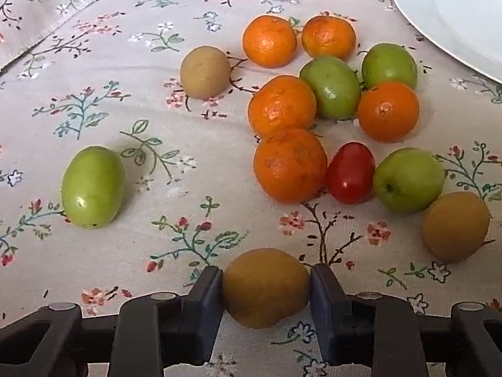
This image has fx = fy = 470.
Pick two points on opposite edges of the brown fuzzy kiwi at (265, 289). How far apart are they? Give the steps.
Real size ≈ 2.6 cm
Edges: (265, 248), (265, 328)
Size in the image = 328 - 248 = 80 px
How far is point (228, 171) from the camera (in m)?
0.214
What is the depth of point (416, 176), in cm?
18.1
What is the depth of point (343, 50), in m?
0.254
